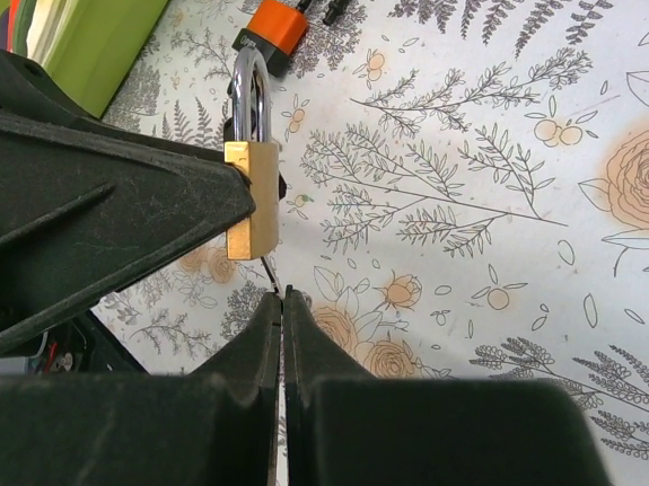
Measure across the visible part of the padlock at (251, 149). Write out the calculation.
Actual span ≈ 5.6 cm
Opposite edges: (251, 49), (251, 258)
Span in the image = 258 - 49 = 209 px
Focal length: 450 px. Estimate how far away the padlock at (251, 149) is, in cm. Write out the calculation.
Distance = focal length · actual span / span in the image = 450 · 5.6 / 209 = 12.1 cm
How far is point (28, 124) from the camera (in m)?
0.109
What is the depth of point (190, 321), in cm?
34.1
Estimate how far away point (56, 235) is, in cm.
11.7
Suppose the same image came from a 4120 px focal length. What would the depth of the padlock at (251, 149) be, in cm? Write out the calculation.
Distance = focal length · actual span / span in the image = 4120 · 5.6 / 209 = 110.4 cm
